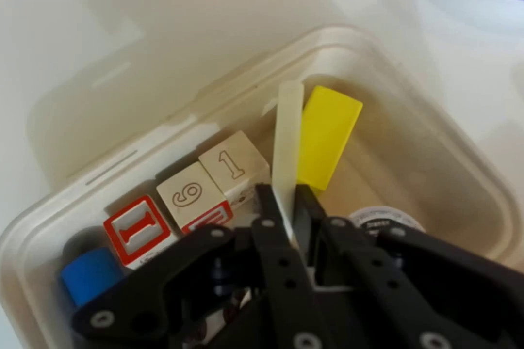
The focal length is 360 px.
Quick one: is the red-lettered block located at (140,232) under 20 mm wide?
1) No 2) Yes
1

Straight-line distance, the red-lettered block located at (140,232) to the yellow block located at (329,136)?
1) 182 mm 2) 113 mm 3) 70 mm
2

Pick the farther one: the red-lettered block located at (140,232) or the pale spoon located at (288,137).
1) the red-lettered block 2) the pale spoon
1

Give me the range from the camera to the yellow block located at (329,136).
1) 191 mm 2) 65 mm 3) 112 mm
1

